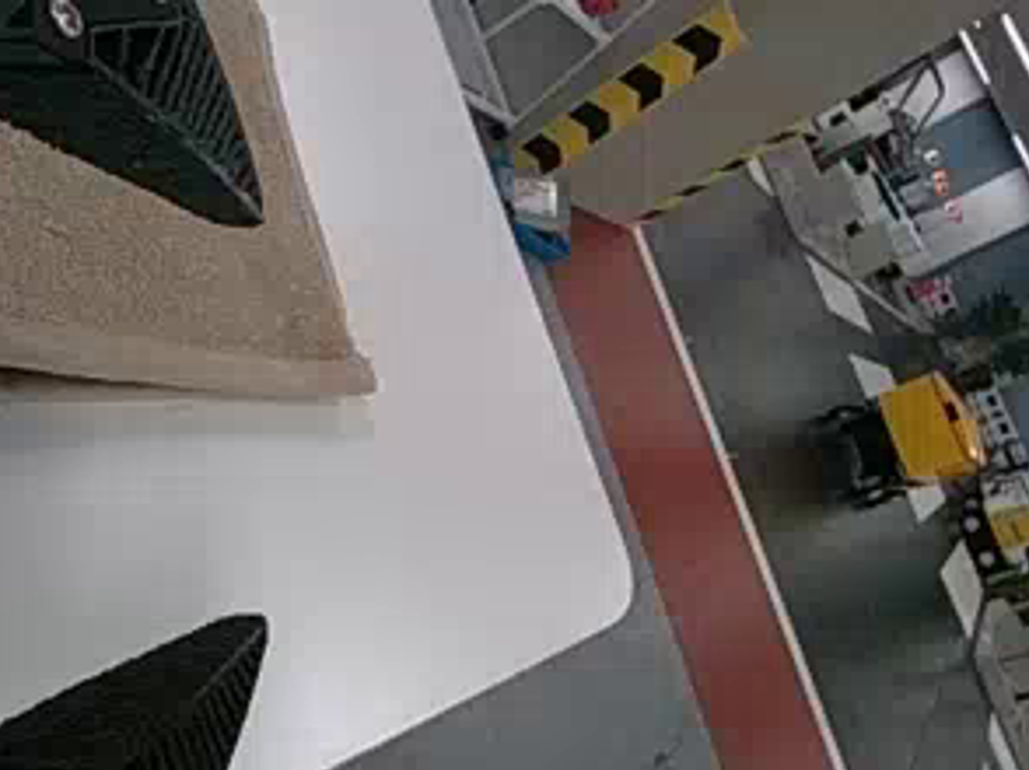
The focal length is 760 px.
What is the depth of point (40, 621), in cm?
21.2
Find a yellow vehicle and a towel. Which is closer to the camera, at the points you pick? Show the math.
Yellow vehicle: pixel (897, 442), depth ≈ 435.6 cm
Towel: pixel (110, 299), depth ≈ 25.6 cm
Comparison: 25.6 < 435.6
Answer: towel
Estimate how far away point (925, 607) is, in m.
5.091
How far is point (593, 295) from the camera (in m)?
2.634
